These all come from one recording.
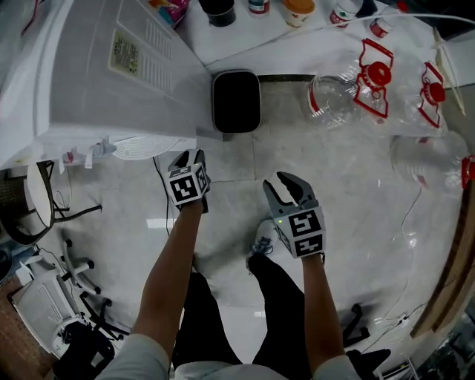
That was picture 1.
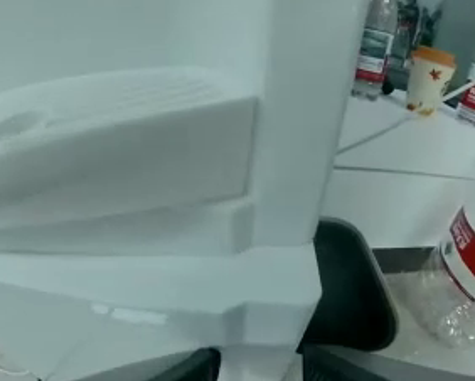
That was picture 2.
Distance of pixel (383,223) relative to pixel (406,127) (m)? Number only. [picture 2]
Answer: 0.198
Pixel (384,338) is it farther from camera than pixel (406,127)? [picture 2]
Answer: Nope.
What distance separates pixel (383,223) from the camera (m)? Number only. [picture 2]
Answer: 0.471
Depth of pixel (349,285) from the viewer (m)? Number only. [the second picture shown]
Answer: 0.365
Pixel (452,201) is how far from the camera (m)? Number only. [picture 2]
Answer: 0.433
